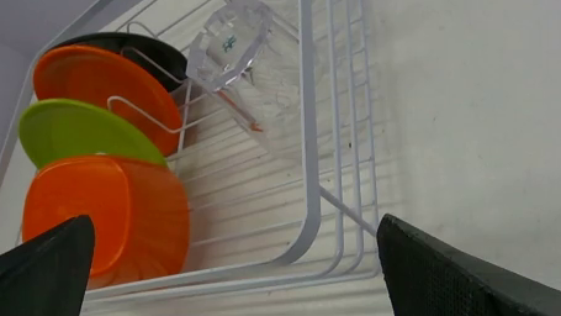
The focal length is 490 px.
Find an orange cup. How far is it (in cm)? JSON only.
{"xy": [132, 198], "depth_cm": 32.1}
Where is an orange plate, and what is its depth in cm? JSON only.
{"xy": [83, 73], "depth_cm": 45.1}
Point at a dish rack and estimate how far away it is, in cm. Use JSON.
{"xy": [278, 222], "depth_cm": 36.1}
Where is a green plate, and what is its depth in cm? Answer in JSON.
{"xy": [58, 128], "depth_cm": 43.0}
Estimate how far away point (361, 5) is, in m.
0.39
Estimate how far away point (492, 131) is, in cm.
27.5
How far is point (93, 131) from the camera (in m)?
0.42
